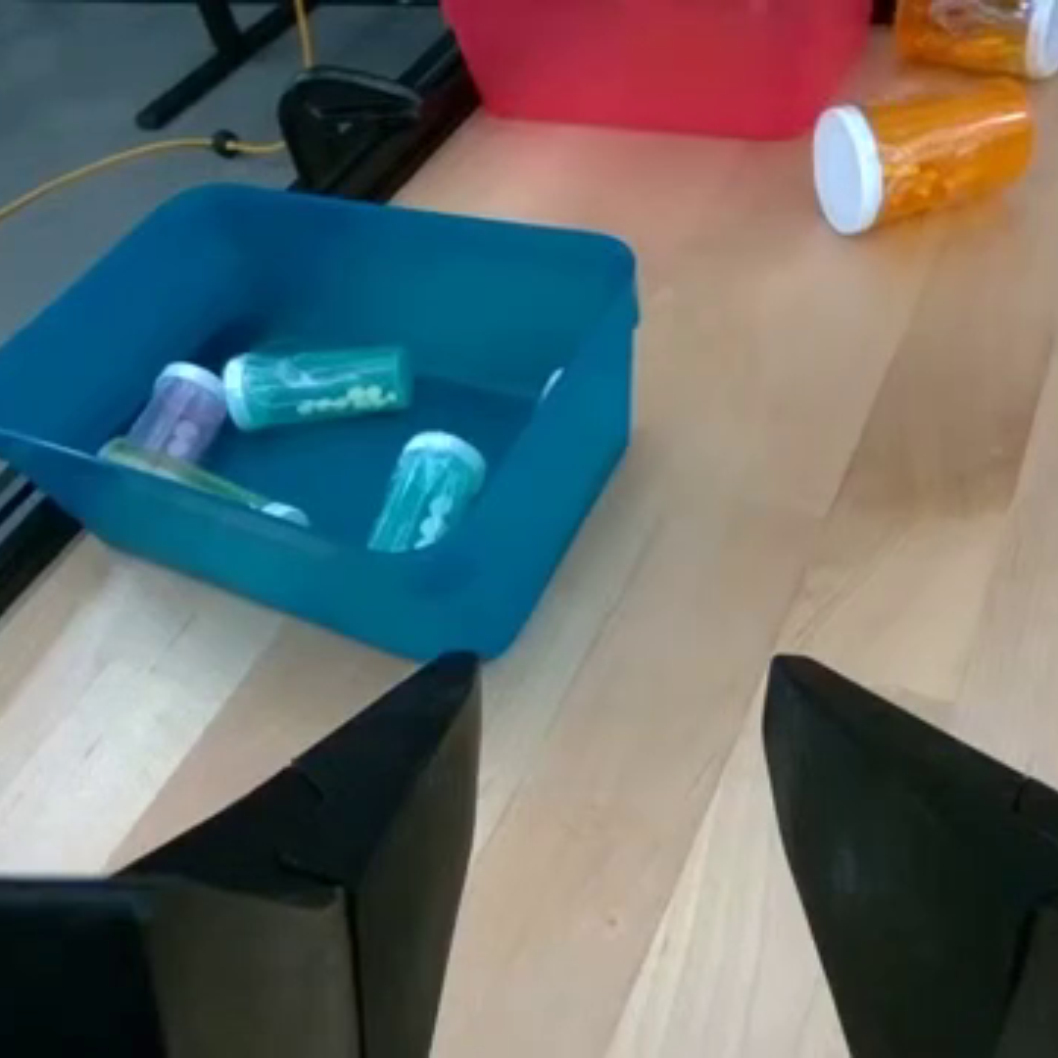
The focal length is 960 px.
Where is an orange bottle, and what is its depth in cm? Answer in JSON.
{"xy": [927, 151], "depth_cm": 34.4}
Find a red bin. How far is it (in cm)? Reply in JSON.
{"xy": [724, 69], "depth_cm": 39.7}
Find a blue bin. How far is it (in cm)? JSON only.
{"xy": [254, 268], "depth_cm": 36.0}
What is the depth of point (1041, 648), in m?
0.248
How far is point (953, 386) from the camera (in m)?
0.312
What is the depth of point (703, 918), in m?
0.221
